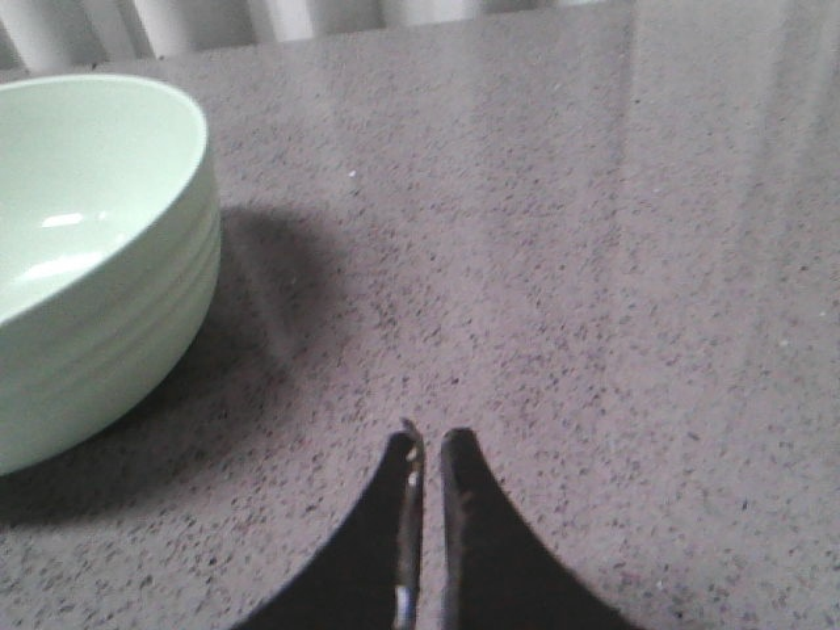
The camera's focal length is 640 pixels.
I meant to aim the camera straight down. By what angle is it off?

48°.

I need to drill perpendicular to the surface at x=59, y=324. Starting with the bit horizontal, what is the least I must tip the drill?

14°.

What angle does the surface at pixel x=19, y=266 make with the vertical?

44°.

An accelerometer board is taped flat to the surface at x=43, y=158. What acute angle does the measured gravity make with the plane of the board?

17°.

